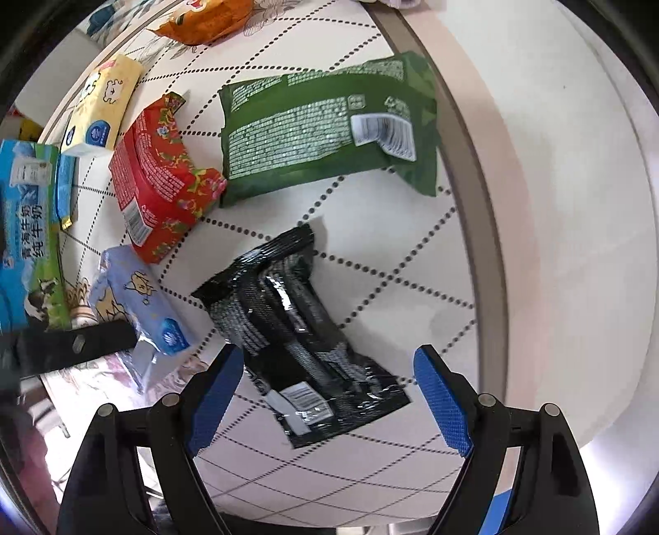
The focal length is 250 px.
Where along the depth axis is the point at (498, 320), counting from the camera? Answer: 5.0 inches.
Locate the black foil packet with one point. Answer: (297, 337)
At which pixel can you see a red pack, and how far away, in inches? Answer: (161, 181), 4.6 inches
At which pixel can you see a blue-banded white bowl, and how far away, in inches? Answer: Not in the image.
